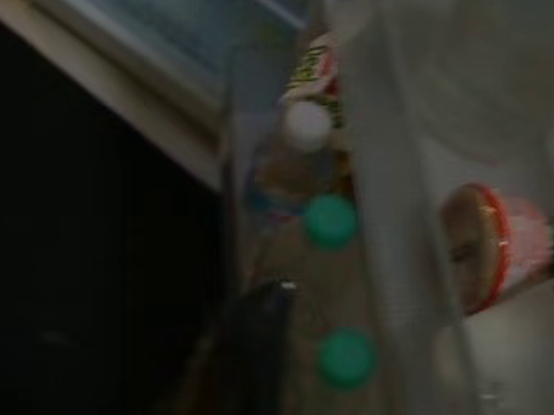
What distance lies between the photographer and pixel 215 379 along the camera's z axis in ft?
0.27

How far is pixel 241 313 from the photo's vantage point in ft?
0.31

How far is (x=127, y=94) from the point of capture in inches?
39.93

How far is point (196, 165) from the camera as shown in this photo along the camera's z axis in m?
0.97

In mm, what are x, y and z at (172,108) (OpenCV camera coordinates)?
(-145, -140, 989)

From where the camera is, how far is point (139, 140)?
3.306 ft

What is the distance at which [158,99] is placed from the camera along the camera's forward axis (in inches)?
39.13

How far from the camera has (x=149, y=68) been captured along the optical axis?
37.43 inches

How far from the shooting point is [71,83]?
1038 millimetres

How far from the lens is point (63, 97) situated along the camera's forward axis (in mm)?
1023
